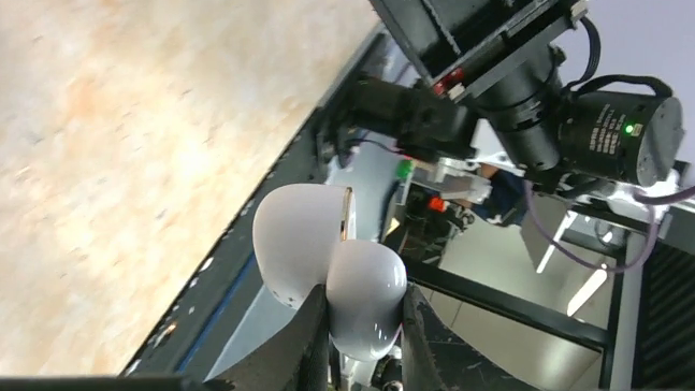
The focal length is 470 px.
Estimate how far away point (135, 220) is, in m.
0.277
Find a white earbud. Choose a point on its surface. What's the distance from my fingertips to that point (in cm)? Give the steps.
Where the fingertips would meet: pixel (368, 298), depth ≈ 14.9 cm
White earbud: pixel (365, 279), depth ≈ 12.3 cm
Ahead = object depth − fingertip depth = 12.3 − 14.9 = -2.6 cm
Right of the fingertips ≈ -0.1 cm
Down from the fingertips ≈ -0.8 cm
Distance = √(ahead² + right² + down²) = √((-2.6)² + (-0.1)² + (-0.8)²) = 2.7 cm
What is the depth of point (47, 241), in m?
0.223
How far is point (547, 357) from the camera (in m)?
4.305
